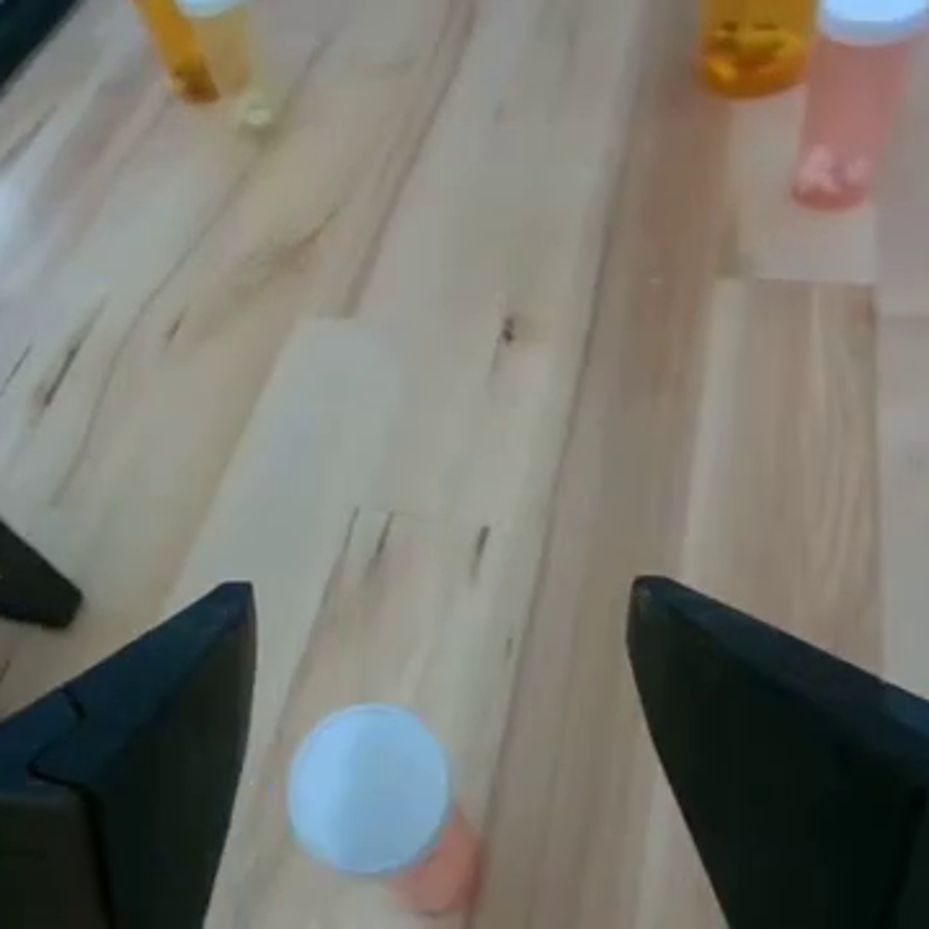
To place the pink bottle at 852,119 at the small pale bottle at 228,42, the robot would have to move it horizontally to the left in the image.
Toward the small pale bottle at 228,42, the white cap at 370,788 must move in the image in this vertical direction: up.
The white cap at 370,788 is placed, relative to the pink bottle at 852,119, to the left in this shot.
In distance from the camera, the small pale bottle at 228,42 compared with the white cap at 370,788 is farther.
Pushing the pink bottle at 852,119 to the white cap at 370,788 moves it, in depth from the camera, closer
